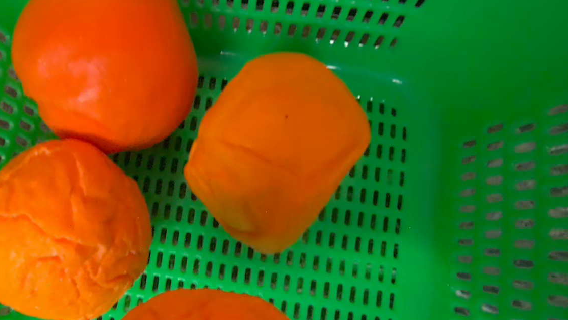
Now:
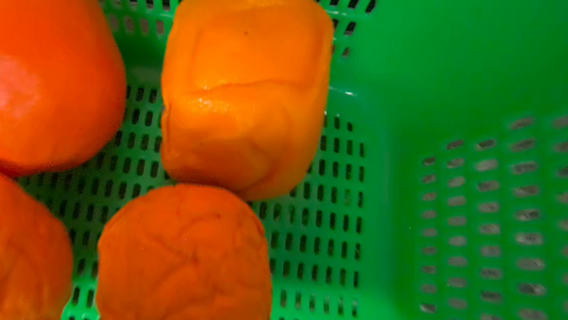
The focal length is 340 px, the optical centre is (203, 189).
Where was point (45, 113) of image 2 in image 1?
[139, 100]
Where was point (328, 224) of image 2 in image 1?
[372, 201]
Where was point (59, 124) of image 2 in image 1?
[148, 109]
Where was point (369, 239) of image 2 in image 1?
[409, 215]
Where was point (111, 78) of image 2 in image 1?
[188, 69]
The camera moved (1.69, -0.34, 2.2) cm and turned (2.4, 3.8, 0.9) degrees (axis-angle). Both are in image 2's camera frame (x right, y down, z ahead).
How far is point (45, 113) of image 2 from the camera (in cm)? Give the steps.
Match in image 1: (139, 100)
Lens distortion: small, but non-square pixels can throw off triangulation
Estimated depth ~ 11.0 cm
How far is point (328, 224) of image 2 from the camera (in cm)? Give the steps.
Match in image 1: (372, 201)
Lens distortion: small
Without the rotation = (372, 201) rotated by (-2.4, -3.8, -0.9) degrees = (345, 212)
Shift in x = 345 - 328 = 17 px
Pixels from centre = 345 - 203 = 142 px
Depth = (focal length * move right - pixels from centre * move ahead) / shift = (340 * 1.69 - 142 * 2.2) / 17 = (574.6 - 312.4) / 17 = 262.2 / 17 = 15.4 cm
